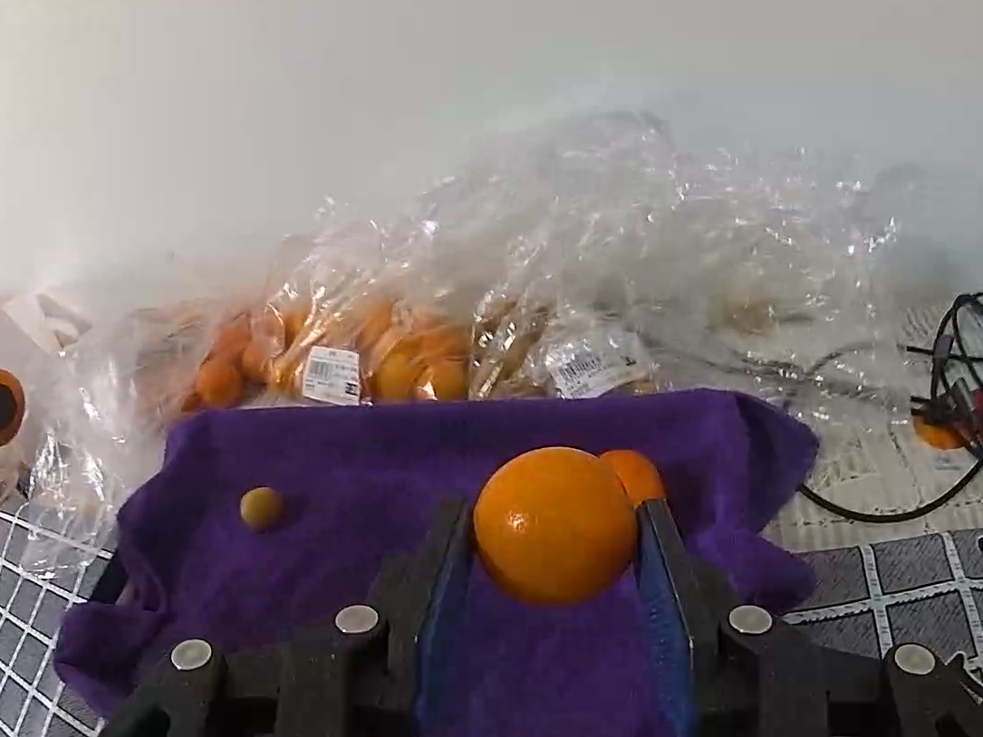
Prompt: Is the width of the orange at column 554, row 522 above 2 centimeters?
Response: yes

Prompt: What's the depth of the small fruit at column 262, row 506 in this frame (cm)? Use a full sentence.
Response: The camera sees the small fruit at column 262, row 506 at a depth of 27.3 centimeters.

